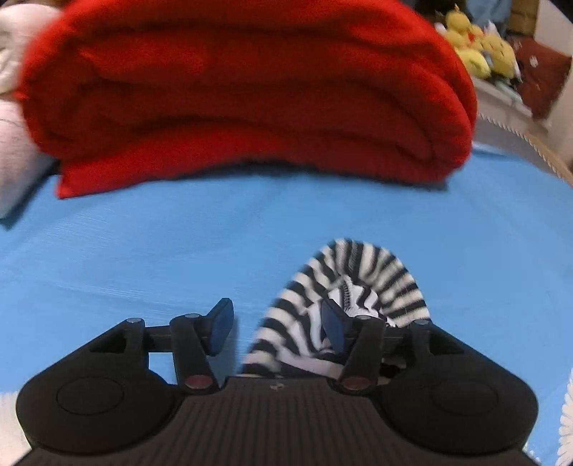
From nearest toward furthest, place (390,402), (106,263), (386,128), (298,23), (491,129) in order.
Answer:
1. (390,402)
2. (298,23)
3. (106,263)
4. (386,128)
5. (491,129)

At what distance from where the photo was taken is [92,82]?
6.60 inches

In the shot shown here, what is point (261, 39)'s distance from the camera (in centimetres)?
16.4

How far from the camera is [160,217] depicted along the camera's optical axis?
0.830 ft

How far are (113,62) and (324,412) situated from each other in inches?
10.46

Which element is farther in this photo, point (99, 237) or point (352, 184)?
point (352, 184)

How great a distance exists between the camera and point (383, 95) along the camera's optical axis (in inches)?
8.26

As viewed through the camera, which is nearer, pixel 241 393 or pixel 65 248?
pixel 241 393

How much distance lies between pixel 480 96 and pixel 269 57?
3.006 ft

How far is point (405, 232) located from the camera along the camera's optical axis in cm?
26.8

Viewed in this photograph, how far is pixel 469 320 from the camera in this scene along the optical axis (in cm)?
20.1

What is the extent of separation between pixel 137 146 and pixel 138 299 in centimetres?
16.9

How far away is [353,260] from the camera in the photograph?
7.68 inches

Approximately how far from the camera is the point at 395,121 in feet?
0.775

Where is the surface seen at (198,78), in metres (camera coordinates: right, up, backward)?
(-0.070, 0.140, -0.190)

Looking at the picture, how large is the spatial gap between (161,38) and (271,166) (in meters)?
0.203

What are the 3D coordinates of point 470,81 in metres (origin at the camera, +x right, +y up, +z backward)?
(0.220, 0.185, -0.207)

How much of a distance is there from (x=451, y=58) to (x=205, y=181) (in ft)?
0.995

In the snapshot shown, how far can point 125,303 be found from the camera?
19.0cm

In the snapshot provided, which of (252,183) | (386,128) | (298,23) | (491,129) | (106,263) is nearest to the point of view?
(298,23)

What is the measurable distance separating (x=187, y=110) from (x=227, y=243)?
134mm

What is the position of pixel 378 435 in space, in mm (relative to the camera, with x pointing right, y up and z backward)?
(20, -40, -42)

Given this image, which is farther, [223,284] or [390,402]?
[223,284]
